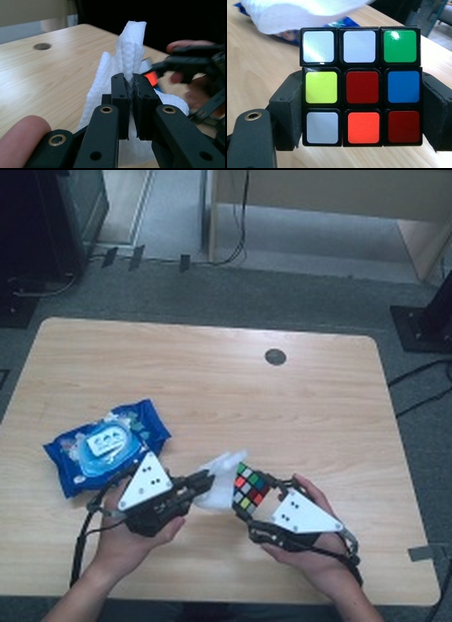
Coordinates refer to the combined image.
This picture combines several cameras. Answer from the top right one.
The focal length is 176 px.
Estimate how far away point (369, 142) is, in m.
0.083
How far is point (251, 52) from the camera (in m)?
0.252
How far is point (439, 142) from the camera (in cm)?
7.1
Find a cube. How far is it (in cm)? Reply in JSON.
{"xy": [361, 85], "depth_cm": 8.3}
